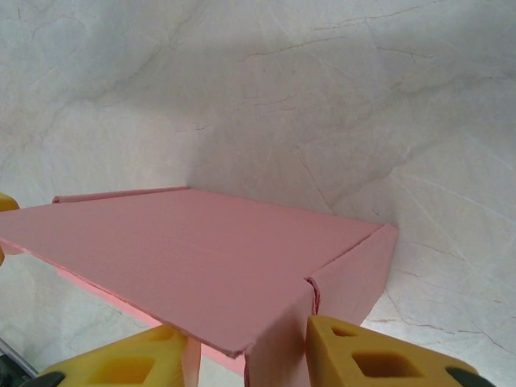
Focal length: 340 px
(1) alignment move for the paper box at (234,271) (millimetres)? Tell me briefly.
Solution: 5 millimeters left and 8 millimeters up, roughly.
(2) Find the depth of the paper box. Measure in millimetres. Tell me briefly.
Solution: 105 millimeters from the camera.
